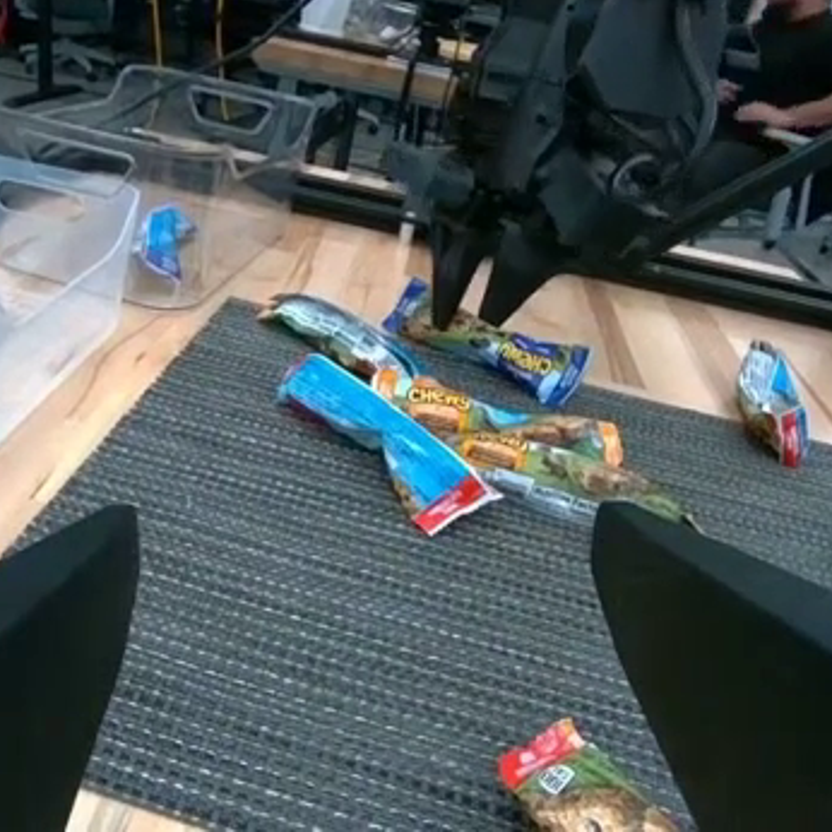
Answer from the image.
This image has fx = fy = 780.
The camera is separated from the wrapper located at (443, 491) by 35cm.
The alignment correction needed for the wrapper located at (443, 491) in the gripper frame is 5cm to the right and 10cm down.
